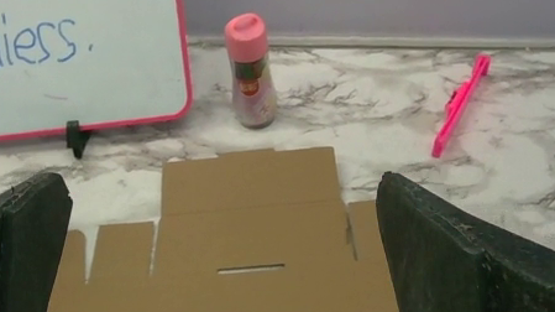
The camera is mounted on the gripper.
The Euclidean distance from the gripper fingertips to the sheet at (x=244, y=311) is 13.0in.
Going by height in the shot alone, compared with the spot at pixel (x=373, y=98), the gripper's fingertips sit lower.
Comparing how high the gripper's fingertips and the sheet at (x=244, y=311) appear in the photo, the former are higher.
